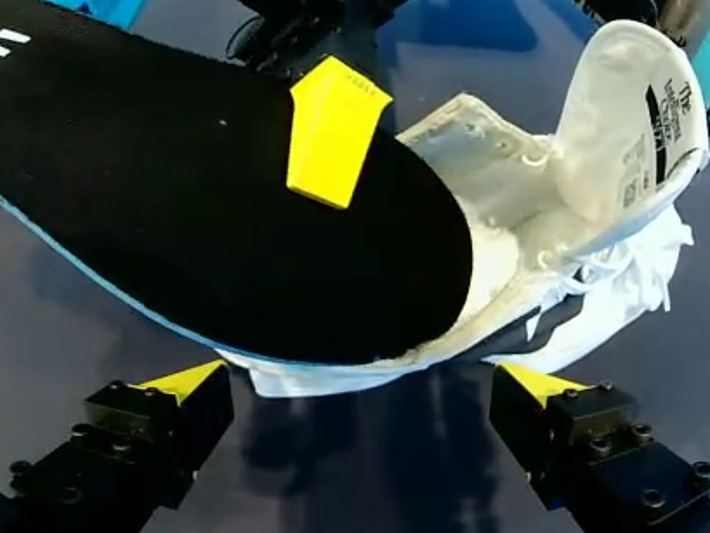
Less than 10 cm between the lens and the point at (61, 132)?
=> Yes.
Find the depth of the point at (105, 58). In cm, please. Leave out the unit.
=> 6.8
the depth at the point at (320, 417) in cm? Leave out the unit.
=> 19.2
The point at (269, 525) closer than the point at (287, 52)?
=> No.
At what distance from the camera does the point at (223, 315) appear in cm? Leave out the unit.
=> 8.3
